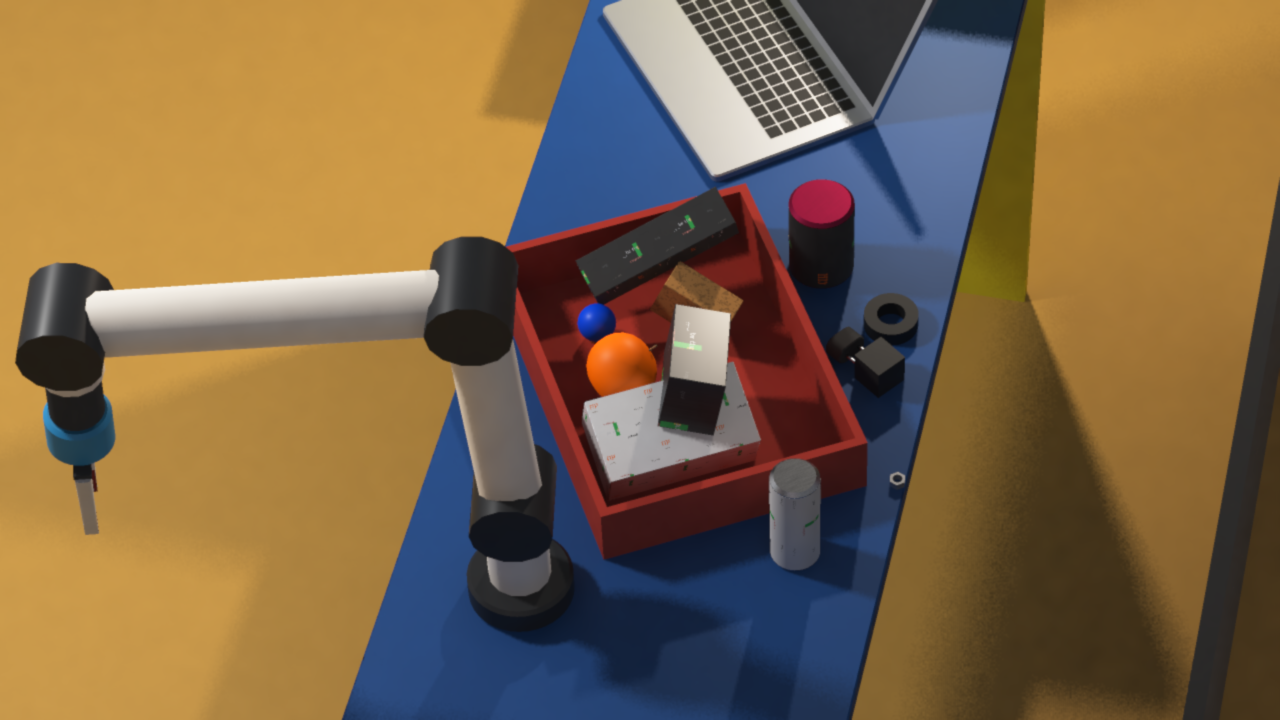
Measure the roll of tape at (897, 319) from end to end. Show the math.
True size ≈ 6.0 cm
Endpoints: (864, 319), (918, 319)
Apparent size = 918 − 864 = 54 px
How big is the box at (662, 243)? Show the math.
True size ≈ 17.5 cm
Endpoints: (588, 283), (727, 209)
Apparent size = √((727 − 588)² + (283 − 209)²) = 157 px
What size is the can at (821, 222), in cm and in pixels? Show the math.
True size ≈ 12.6 cm
Endpoints: (821, 179), (821, 288)
Apparent size = 288 − 179 = 109 px
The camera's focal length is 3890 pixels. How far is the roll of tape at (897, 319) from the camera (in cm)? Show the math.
Depth = focal length × true size / apparent size = 3890 × 6.0 / 54 = 432.2 cm
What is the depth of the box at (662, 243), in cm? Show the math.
Depth = focal length × true size / apparent size = 3890 × 17.5 / 157 = 433.6 cm
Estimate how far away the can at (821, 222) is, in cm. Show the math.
Depth = focal length × true size / apparent size = 3890 × 12.6 / 109 = 449.7 cm
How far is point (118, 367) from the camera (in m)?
5.25
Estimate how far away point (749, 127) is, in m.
4.55
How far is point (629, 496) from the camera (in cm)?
422.2
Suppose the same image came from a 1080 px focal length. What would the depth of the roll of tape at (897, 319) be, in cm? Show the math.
Depth = focal length × true size / apparent size = 1080 × 6.0 / 54 = 120.0 cm
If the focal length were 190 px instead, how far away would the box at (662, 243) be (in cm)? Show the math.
Depth = focal length × true size / apparent size = 190 × 17.5 / 157 = 21.2 cm
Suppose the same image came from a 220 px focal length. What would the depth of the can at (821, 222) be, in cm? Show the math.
Depth = focal length × true size / apparent size = 220 × 12.6 / 109 = 25.4 cm
